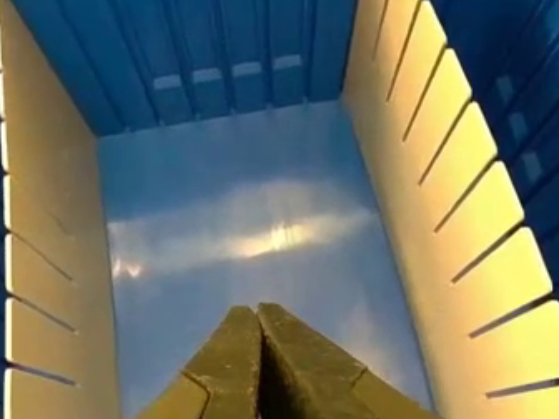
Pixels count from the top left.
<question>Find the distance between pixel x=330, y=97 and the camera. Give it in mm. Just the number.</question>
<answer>394</answer>
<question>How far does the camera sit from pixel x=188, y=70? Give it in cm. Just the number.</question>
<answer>34.7</answer>
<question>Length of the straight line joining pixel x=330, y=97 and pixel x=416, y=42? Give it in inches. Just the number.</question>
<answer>5.3</answer>
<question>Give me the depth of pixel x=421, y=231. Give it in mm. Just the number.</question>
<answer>303</answer>
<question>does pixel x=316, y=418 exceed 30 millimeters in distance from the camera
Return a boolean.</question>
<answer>true</answer>
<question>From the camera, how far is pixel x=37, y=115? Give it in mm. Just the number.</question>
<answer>272</answer>
